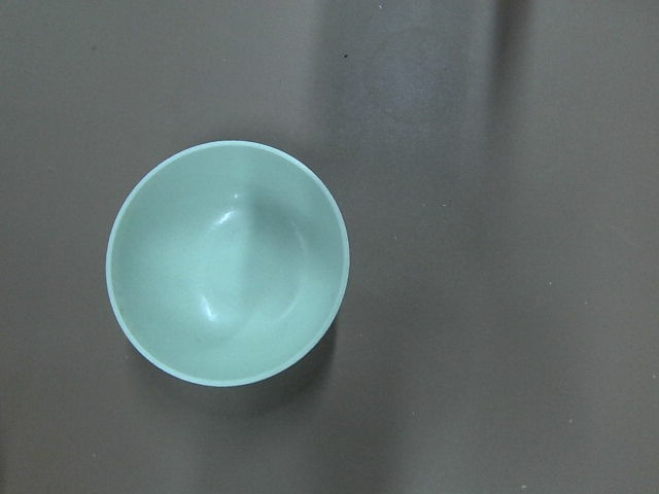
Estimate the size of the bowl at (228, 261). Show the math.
True size: about 13.4 cm
Edge pixels: (227, 141), (227, 385)
Size in the image = 385 - 141 = 244 px
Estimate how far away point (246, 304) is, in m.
0.306
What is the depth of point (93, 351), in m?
0.311
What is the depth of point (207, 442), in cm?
29.9
